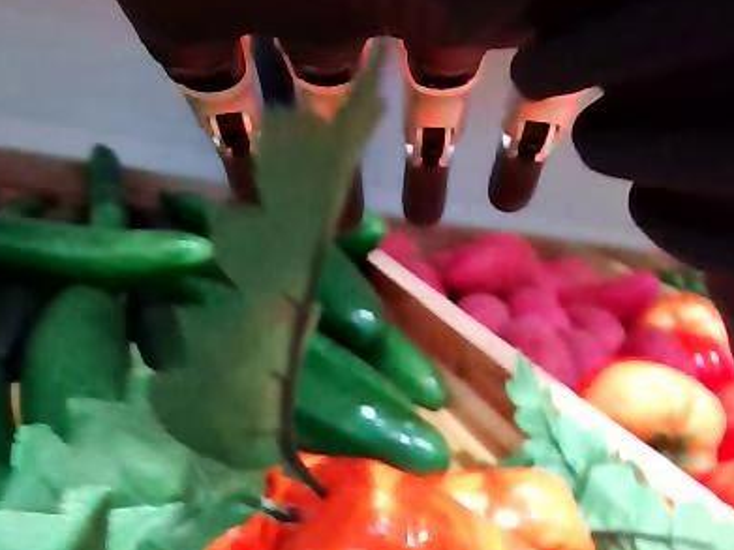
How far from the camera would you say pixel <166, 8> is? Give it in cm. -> 10.1 cm
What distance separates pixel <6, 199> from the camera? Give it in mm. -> 441 mm
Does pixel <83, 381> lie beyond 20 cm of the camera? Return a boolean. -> true
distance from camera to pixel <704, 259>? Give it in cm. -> 7.1 cm
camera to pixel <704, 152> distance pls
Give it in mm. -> 61 mm
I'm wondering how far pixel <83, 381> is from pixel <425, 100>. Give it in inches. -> 8.6 in
